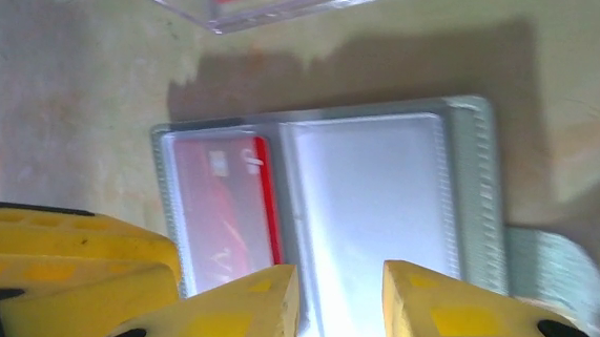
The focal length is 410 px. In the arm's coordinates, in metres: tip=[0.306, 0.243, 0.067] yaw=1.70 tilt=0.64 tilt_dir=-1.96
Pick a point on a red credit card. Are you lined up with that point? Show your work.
Red credit card: at (226, 189)
Going straight down, the gripper lands at: (419, 217)
Error right in the image ~ -0.082 m
Error up in the image ~ 0.000 m
Image right, in the arm's axes = (cos(yaw), sin(yaw)) = (cos(1.70), sin(1.70)) = (-0.129, 0.992)
Image up, in the arm's axes = (-sin(yaw), cos(yaw)) = (-0.992, -0.129)
Move = error right * image right + error up * image up = -0.082 * (-0.129, 0.992) + 0.000 * (-0.992, -0.129) = (0.011, -0.081) m
Target = tip + move = (0.306, 0.243) + (0.011, -0.081) = (0.317, 0.162) m
Length of the move = sqrt(0.011**2 + (-0.081)**2) = 0.082 m
Lined up (within 0.02 m)? 0.082 >= 0.02, so no
